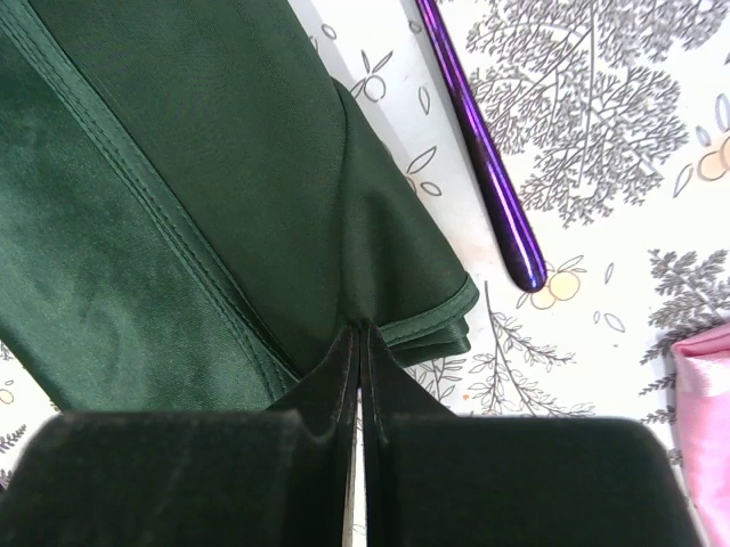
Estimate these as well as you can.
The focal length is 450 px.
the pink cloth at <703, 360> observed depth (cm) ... 13.4
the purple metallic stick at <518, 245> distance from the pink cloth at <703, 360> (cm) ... 6.5
